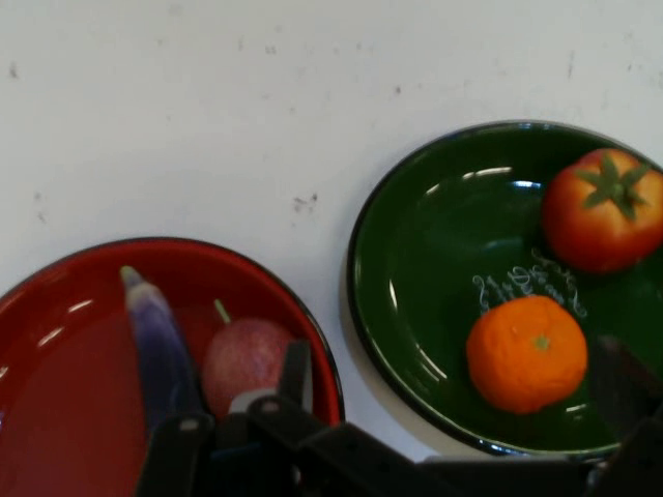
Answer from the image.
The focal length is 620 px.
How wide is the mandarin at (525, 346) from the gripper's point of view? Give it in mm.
65mm.
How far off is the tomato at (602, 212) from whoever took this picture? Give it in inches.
14.2in.
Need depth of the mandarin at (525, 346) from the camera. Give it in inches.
13.1in.
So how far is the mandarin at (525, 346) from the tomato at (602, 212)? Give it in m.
0.093m.
